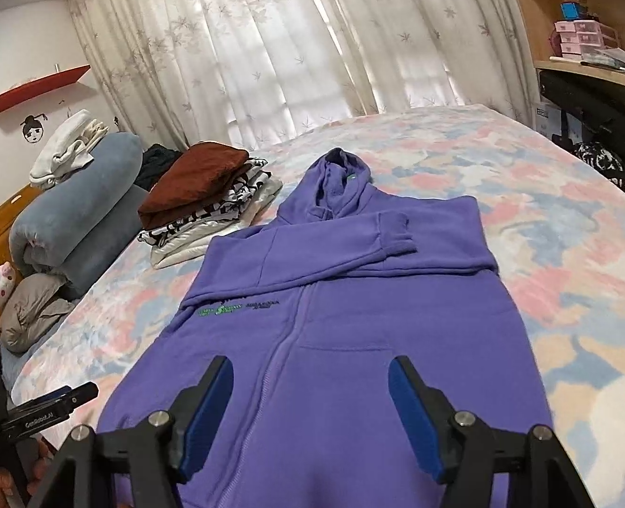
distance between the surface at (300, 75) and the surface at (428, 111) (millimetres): 654
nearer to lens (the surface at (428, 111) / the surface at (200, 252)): surface at (200, 252)
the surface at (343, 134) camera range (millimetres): 1107
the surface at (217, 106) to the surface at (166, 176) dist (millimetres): 983
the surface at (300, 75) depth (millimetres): 1278
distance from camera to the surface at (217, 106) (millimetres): 1425
